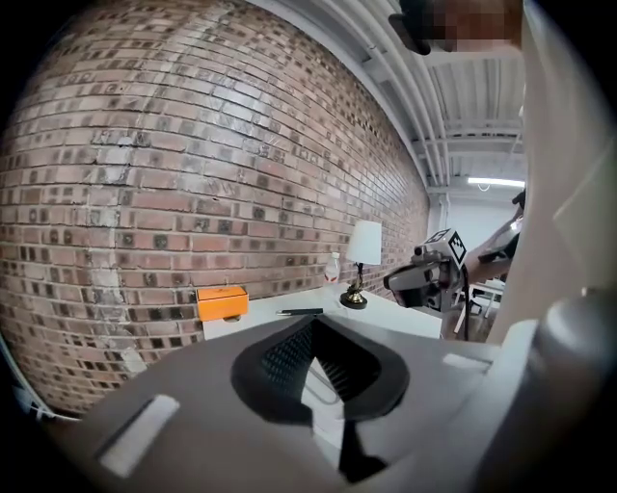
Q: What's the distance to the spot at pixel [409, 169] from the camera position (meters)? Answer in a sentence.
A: The camera is separated from the spot at pixel [409, 169] by 1.834 meters.
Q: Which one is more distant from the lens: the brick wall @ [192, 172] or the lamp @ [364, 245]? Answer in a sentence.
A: Comparing how far the brick wall @ [192, 172] and the lamp @ [364, 245] are from the camera, the farther is the lamp.
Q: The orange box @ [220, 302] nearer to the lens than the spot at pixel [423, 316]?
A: yes
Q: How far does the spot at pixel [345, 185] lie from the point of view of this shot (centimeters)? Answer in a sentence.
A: The spot at pixel [345, 185] sits 84.2 centimeters from the camera.
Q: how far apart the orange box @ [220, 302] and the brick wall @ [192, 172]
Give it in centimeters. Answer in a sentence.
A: The straight-line distance between the orange box @ [220, 302] and the brick wall @ [192, 172] is 41.1 centimeters.
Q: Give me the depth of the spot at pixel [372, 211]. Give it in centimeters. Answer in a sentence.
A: The spot at pixel [372, 211] is at a depth of 111.7 centimeters.
